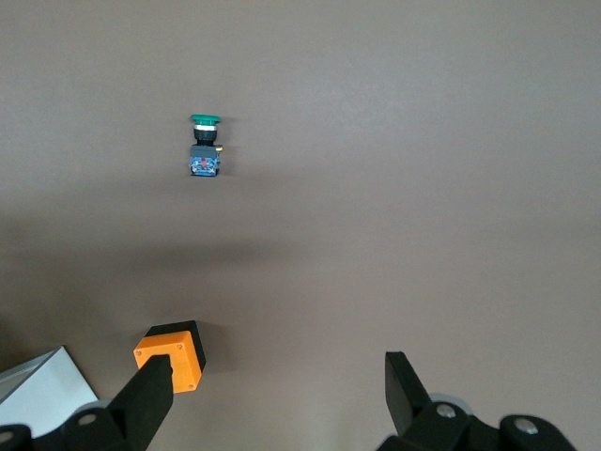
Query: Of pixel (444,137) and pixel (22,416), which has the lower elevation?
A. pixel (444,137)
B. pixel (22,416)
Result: A.
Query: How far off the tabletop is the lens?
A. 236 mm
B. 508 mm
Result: B.
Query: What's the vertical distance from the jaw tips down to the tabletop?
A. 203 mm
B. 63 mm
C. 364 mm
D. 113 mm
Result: C.
